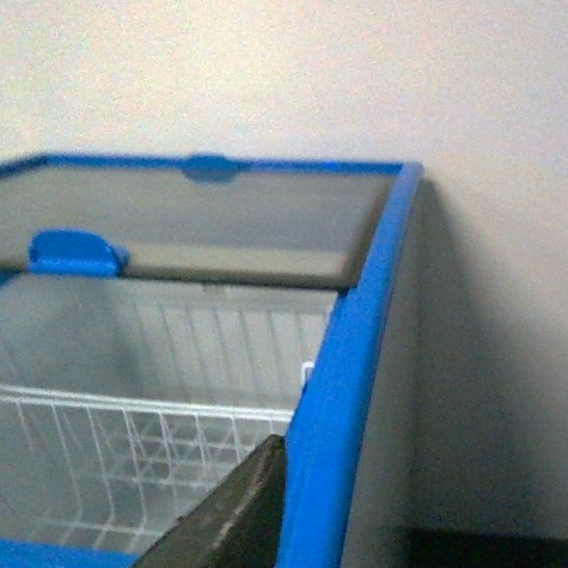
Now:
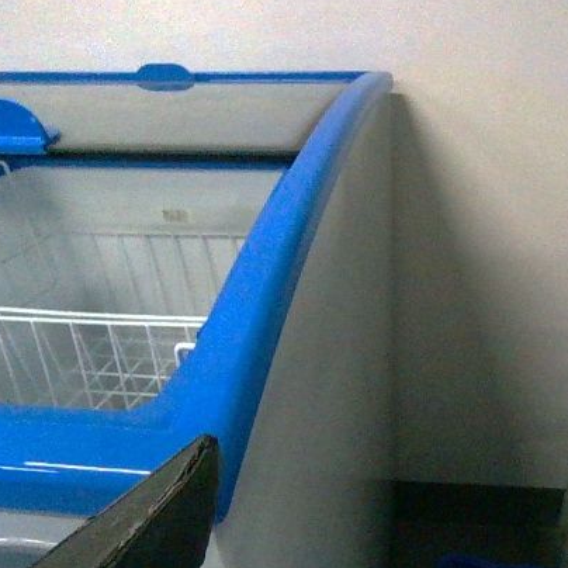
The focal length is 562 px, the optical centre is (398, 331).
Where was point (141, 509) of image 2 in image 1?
on the gripper
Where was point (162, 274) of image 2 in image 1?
[196, 338]
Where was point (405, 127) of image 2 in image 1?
[434, 207]
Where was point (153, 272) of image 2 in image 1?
[187, 335]
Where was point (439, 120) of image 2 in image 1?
[466, 201]
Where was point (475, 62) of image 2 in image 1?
[503, 151]
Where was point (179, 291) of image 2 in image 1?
[211, 354]
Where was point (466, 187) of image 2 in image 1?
[490, 262]
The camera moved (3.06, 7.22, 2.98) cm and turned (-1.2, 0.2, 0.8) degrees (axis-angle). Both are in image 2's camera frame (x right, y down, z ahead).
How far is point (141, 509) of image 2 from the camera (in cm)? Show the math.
Same point in image 1: it moves with the camera, so can't triangulate
Depth by eye ≈ 7.8 cm
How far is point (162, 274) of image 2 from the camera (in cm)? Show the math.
Same point in image 1: (196, 338)
Lens distortion: small
Corrected for the turn = (196, 338) rotated by (1.2, -0.2, -0.8) degrees = (194, 329)
Disparity in y = 329 - 274 = 55 px
Pixels from centre = 329 - 331 = -2 px
Depth = (focal length × move down - pixels from centre × move ahead) / disparity = (562 × 7.22 - (-2) × 2.98) / 55 = (4057.64 - (-5.96)) / 55 = 4063.6 / 55 = 73.9 cm
